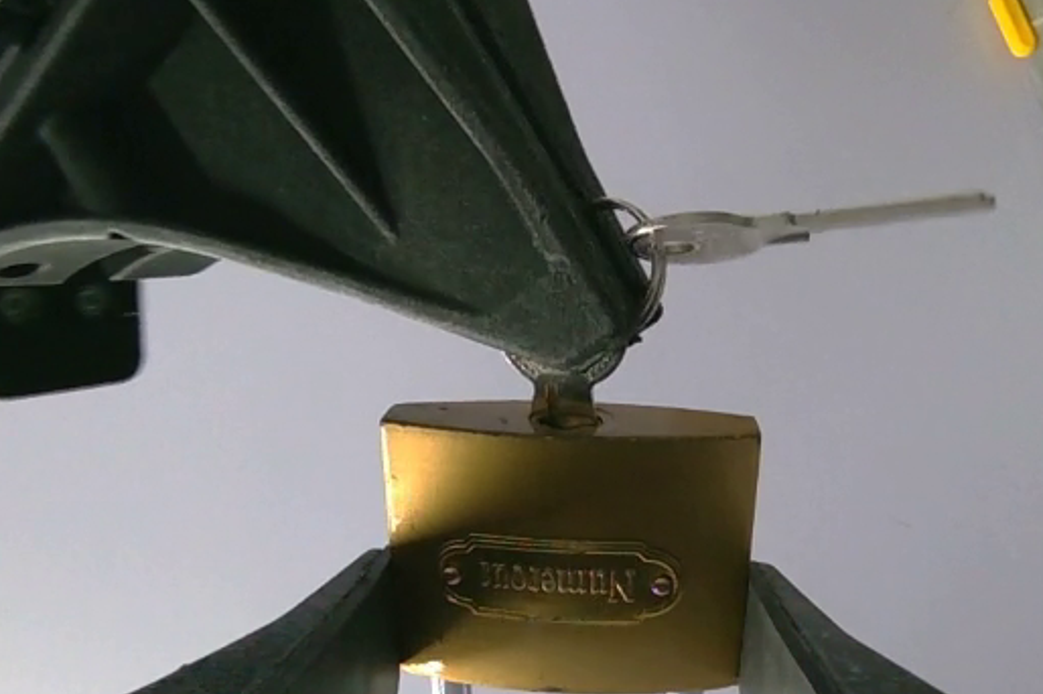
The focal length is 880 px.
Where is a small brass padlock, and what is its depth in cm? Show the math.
Pixel: (567, 510)
Endpoints: (390, 531), (749, 550)
Size in the image = sqrt((749 - 390)^2 + (550 - 531)^2) = 360 px
Physical size: about 5.5 cm
Distance = focal length * physical size / size in the image = 880 * 5.5 / 360 = 13.4 cm
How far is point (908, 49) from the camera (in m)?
0.720
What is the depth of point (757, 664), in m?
0.123
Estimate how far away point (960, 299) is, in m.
0.724
